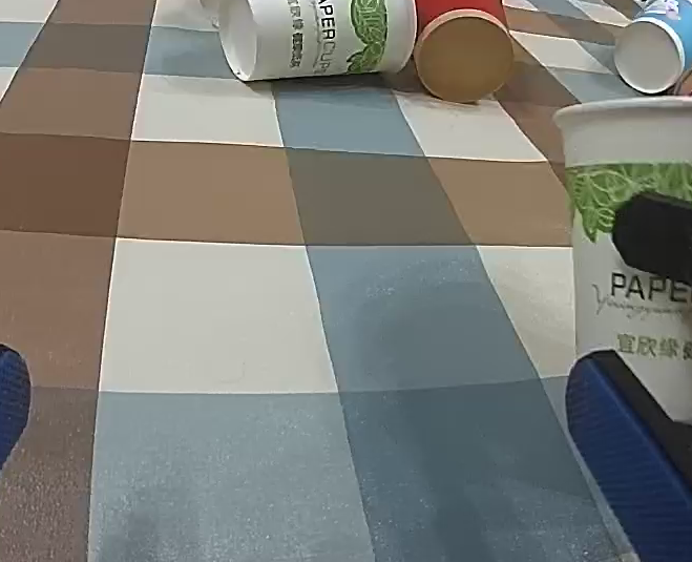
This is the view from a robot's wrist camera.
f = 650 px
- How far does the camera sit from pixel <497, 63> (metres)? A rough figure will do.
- approximately 0.33 metres
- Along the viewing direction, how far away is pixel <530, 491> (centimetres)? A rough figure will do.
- approximately 17 centimetres
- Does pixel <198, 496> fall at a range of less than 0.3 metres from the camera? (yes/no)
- yes
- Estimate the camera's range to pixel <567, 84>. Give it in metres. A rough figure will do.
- approximately 0.40 metres
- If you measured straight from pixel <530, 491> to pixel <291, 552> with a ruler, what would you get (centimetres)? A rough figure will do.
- approximately 7 centimetres
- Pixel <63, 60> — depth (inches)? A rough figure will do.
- approximately 12 inches
